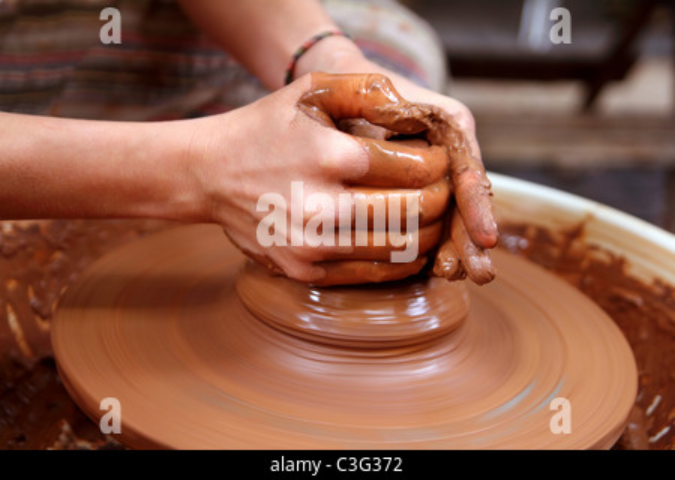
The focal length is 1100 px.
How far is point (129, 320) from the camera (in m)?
0.629
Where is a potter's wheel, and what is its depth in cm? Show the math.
Position in the image: (336, 365)
Edge pixels: (53, 338), (633, 378)
Apparent size = √((633 − 53)² + (378 − 338)²) = 581 px
Real size ≈ 31.5 cm
Depth = focal length × real size ÷ apparent size = 1100 × 31.5 ÷ 581 = 59.6 cm
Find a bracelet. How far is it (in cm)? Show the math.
Position in the image: (305, 50)
Edge pixels: (284, 80), (339, 30)
Apparent size = √((339 − 284)² + (80 − 30)²) = 74 px
Real size ≈ 5.1 cm
Depth = focal length × real size ÷ apparent size = 1100 × 5.1 ÷ 74 = 75.8 cm
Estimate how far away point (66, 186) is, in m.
0.602
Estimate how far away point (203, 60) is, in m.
0.927
